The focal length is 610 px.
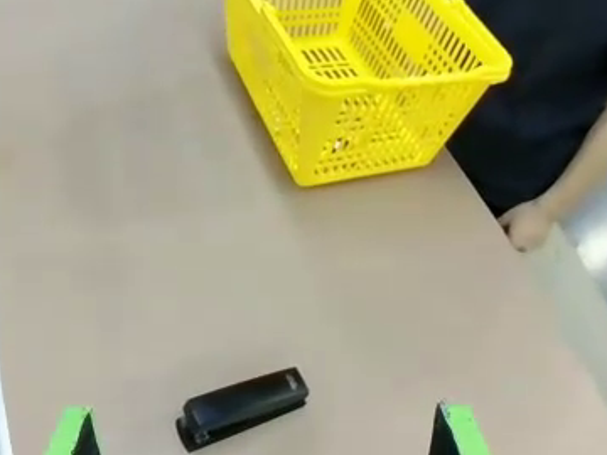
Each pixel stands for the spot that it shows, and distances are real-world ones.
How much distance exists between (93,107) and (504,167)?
2.080 feet

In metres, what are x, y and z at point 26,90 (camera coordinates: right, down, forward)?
(-0.374, -0.188, 0.754)

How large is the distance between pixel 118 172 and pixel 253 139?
0.18 m

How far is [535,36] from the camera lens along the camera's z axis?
2.655 feet

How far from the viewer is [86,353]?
0.55m

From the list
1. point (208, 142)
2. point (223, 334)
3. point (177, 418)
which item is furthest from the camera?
point (208, 142)

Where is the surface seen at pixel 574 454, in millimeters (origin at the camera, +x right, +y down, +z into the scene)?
(288, 236, 570)

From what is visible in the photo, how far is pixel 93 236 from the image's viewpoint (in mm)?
629

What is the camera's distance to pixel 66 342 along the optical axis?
549 millimetres

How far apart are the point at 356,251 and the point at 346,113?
16.0cm

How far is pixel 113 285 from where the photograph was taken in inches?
23.55

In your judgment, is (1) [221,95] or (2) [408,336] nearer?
(2) [408,336]

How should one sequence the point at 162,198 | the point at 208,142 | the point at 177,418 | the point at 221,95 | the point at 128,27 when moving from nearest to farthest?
the point at 177,418 < the point at 162,198 < the point at 208,142 < the point at 221,95 < the point at 128,27

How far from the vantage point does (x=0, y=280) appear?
575mm

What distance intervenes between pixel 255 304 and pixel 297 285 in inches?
2.04

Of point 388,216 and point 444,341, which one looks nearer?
point 444,341

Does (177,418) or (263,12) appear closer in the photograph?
(177,418)

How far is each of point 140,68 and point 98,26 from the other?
131 millimetres

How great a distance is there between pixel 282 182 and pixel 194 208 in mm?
112

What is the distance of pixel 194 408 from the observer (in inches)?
19.22

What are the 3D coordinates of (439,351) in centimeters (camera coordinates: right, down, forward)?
(14.3, 12.9, 61.9)

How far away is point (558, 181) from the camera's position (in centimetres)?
90.6

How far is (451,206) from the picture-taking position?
0.75 m
